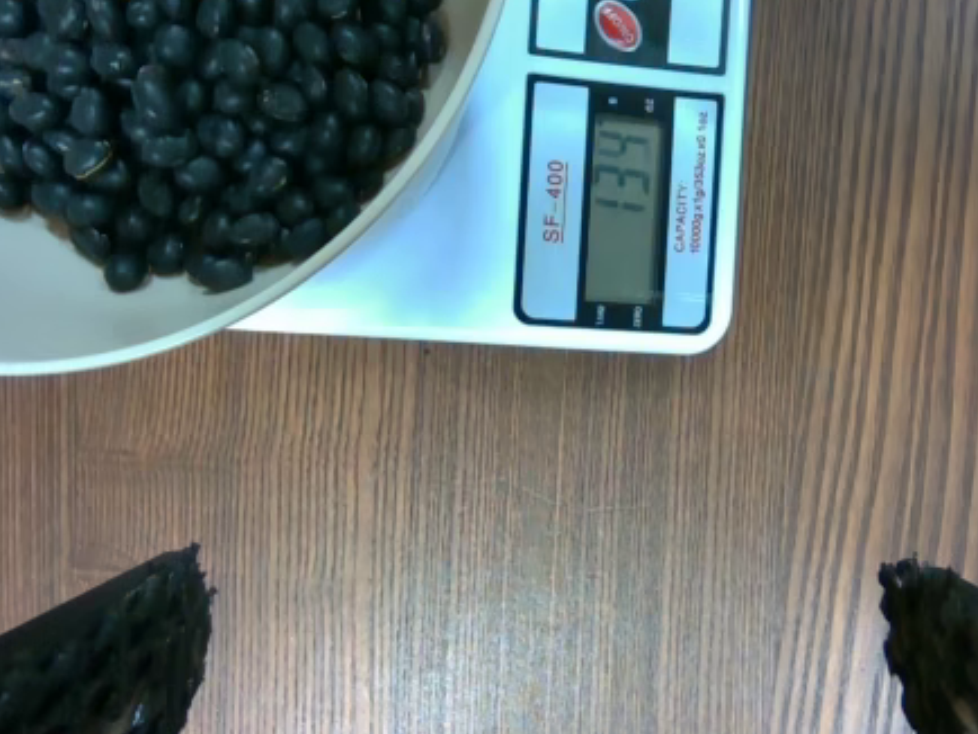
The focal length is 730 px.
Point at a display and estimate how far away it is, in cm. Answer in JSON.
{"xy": [620, 280], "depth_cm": 20.3}
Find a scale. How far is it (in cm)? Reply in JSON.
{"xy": [559, 248], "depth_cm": 20.0}
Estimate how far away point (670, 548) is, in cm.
22.4
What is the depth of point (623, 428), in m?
0.222
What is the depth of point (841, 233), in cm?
22.2
